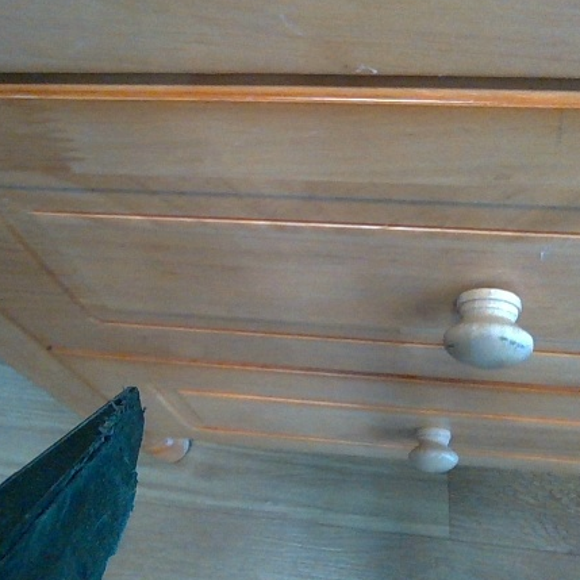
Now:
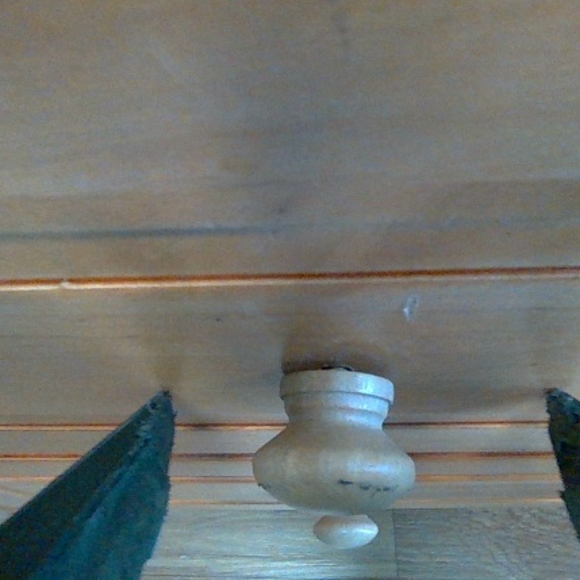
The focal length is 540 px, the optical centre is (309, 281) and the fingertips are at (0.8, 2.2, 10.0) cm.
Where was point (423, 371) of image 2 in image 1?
[539, 296]
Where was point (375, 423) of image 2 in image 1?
[512, 319]
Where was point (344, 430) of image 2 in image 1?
[498, 318]
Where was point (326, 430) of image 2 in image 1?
[489, 317]
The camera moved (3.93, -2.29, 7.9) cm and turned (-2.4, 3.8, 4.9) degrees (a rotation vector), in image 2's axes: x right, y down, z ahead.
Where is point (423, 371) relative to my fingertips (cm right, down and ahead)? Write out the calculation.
Match in image 1: (539, 296)
Lens distortion: small
Without the rotation = (539, 296) rotated by (2.4, -3.8, -4.9) degrees = (497, 256)
Shift in y = 256 - 371 = -115 px
Pixels from centre = 256 - 281 = -25 px
Depth = (focal length * move down - pixels from centre * move ahead) / shift = (540 * (-2.29) - (-25) * 7.9) / (-115) = (-1236.6 - (-197.5)) / (-115) = -1039.1 / (-115) = 9.0 cm
Right of the camera = (x - centre x) * depth / focal length = (423 - 309) * 9.0 / 540 = 1.9 cm
Down from the camera = (y - centre y) * depth / focal length = (371 - 281) * 9.0 / 540 = 1.5 cm
From the fingertips = (right, down, depth) - fingertips = (1.9, 1.5, 9.0) - (0.8, 2.2, 10.0) = (1.1, -0.7, -1.0) cm
Between the fingers? maybe
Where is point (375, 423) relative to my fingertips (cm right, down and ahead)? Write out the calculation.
Match in image 1: (512, 319)
Lens distortion: small
Without the rotation = (512, 319) rotated by (2.4, -3.8, -4.9) degrees = (473, 280)
Shift in y = 280 - 423 = -143 px
Pixels from centre = 280 - 281 = -1 px
Depth = (focal length * move down - pixels from centre * move ahead) / shift = (540 * (-2.29) - (-1) * 7.9) / (-143) = (-1236.6 - (-7.9)) / (-143) = -1228.7 / (-143) = 8.6 cm
Right of the camera = (x - centre x) * depth / focal length = (375 - 309) * 8.6 / 540 = 1.1 cm
Down from the camera = (y - centre y) * depth / focal length = (423 - 281) * 8.6 / 540 = 2.3 cm
From the fingertips = (right, down, depth) - fingertips = (1.1, 2.3, 8.6) - (0.8, 2.2, 10.0) = (0.3, 0.1, -1.4) cm
Between the fingers? yes
